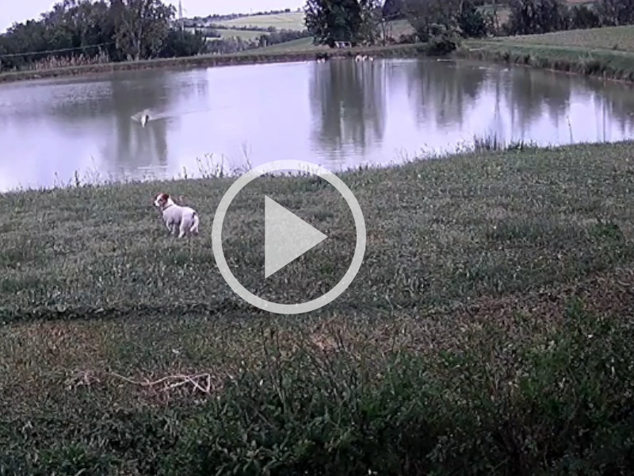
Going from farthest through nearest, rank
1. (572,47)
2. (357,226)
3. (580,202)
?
(572,47) → (580,202) → (357,226)

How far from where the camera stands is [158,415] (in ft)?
9.26

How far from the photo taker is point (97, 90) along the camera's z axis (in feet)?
77.7

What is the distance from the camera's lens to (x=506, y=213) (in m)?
5.77

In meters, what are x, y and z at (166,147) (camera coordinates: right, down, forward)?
(-2.04, -1.22, 12.74)

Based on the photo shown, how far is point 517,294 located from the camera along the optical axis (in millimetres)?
4073

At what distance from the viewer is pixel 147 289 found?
14.2 ft

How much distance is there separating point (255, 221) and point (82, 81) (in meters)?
23.4

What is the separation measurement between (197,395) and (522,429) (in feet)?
3.76

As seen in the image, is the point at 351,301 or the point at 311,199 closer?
the point at 351,301

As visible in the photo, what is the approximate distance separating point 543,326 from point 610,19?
1396 inches

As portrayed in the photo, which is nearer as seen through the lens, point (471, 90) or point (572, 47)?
point (471, 90)

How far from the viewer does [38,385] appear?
10.5 ft

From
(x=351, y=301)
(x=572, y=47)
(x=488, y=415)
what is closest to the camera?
(x=488, y=415)

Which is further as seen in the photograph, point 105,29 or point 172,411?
point 105,29

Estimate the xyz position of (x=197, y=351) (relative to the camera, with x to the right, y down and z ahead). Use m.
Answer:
(-0.44, 0.42, 3.47)

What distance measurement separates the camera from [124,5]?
35.3 meters

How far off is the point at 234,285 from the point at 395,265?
82 cm

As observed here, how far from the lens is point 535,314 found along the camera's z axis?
374cm

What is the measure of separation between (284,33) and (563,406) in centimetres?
4664

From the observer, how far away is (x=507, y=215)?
568 centimetres

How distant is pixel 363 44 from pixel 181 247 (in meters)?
33.2

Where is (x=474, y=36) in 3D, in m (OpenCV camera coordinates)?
(6.15, -7.86, 37.22)
